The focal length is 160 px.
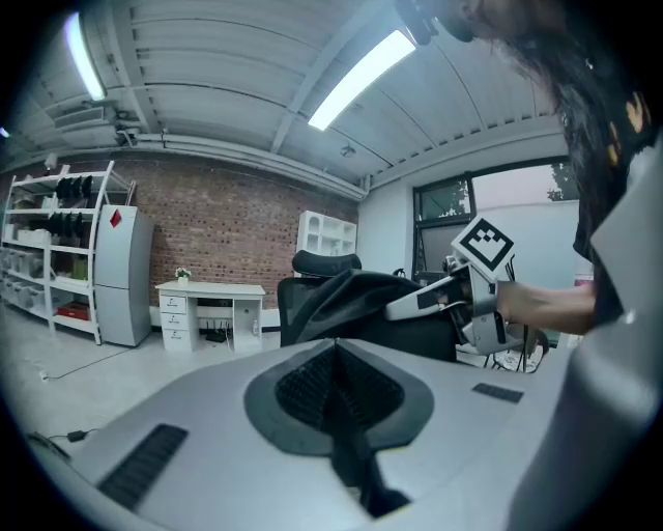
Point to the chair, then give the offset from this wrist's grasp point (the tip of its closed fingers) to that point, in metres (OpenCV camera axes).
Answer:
[310, 263], offset (-0.122, -0.056, 0.683)

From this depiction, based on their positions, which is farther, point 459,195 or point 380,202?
point 380,202

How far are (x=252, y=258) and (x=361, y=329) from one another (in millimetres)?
2221

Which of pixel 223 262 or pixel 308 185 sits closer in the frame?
pixel 223 262

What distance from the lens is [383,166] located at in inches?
90.05

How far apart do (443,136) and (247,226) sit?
113.79 inches

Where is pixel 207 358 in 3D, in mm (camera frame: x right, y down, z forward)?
(-1315, 992, 1241)

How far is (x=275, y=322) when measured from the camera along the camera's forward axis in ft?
7.279

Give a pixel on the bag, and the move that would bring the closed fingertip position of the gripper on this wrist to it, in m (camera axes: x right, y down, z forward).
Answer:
(347, 295), offset (0.011, -0.015, 0.084)

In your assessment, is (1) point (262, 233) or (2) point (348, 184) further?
(2) point (348, 184)

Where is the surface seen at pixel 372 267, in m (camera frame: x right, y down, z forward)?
(0.684, 0.046, 2.631)

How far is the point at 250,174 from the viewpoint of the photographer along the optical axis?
1.968 m

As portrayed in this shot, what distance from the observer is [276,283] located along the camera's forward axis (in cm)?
226.7

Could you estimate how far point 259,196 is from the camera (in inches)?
81.53

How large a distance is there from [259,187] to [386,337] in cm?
252.7

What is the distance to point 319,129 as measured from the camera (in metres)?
1.316

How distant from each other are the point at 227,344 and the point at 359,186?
3.317 metres

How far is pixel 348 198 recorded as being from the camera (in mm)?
2949

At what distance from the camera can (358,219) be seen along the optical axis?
9.886 feet
